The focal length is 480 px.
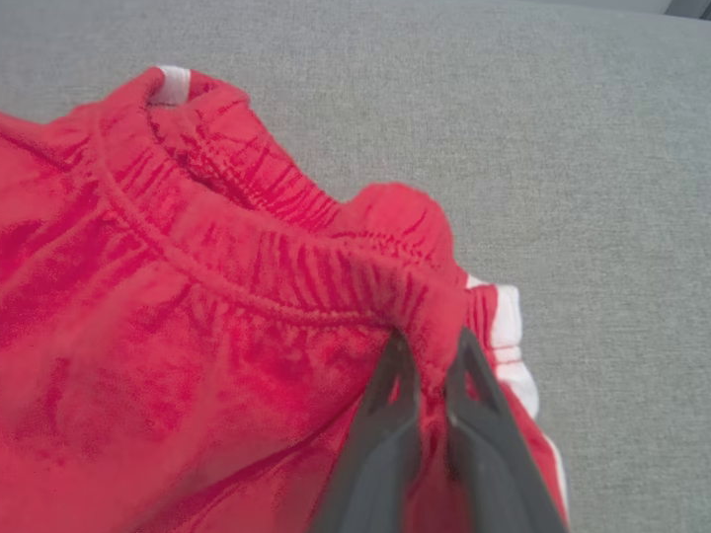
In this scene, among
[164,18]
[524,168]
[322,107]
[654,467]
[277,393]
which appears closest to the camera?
[277,393]

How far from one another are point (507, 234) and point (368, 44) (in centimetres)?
12.9

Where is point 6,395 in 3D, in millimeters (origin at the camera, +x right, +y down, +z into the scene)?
(-97, 37, 150)

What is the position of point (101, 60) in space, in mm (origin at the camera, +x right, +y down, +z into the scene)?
(-119, -98, 260)

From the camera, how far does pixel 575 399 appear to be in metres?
0.169

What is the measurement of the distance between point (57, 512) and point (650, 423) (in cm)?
19.3

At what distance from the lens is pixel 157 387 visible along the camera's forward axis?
0.472ft

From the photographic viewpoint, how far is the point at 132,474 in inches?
5.50

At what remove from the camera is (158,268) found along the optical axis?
152mm

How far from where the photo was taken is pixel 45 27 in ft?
0.908

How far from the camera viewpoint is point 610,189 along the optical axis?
0.690ft

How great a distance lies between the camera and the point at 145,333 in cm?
14.7

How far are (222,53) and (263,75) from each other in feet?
0.084

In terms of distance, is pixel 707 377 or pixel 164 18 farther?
pixel 164 18

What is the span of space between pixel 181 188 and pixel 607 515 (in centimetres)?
17.8

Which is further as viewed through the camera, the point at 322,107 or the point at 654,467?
the point at 322,107

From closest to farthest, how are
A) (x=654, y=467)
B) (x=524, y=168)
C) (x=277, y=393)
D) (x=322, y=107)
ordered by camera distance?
1. (x=277, y=393)
2. (x=654, y=467)
3. (x=524, y=168)
4. (x=322, y=107)

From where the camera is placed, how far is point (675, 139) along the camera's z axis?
8.85 inches

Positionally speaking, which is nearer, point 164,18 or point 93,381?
point 93,381

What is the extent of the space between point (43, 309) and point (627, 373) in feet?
0.650

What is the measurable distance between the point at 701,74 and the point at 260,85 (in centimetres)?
23.8

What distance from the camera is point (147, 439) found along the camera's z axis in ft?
0.467

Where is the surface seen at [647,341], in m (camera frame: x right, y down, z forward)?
(0.117, 0.030, 0.177)
